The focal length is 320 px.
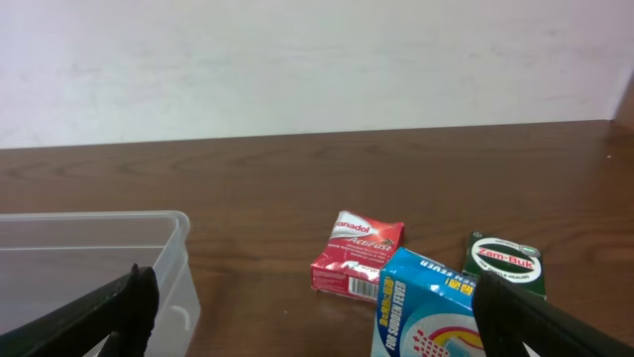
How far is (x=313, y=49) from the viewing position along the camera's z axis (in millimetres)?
540

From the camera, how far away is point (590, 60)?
55.5 cm

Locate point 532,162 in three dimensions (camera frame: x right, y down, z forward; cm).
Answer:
(33.3, -2.3, 48.7)

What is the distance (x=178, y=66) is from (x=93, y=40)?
141 millimetres

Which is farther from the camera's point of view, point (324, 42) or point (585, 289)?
point (324, 42)

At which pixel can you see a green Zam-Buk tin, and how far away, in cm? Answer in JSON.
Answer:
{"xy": [507, 262], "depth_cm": 28.2}

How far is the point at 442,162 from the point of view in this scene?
50.1cm

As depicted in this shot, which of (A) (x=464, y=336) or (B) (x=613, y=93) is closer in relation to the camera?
(A) (x=464, y=336)

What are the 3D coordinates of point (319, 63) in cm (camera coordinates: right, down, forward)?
(0.9, -19.5, 55.3)

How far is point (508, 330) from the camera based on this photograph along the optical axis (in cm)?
8.0

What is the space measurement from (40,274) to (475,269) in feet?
1.297

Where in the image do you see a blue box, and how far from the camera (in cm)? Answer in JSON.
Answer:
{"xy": [427, 307], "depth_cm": 17.6}

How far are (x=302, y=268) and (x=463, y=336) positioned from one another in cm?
18.0

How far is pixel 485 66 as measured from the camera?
1.832 ft

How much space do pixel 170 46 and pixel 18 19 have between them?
241 mm

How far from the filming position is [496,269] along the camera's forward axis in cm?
27.5

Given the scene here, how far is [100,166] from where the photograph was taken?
54.8 cm

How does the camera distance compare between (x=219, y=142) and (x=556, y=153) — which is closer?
(x=556, y=153)

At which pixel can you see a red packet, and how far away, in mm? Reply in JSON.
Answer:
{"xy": [358, 255], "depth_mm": 285}

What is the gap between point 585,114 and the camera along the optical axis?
0.605 metres
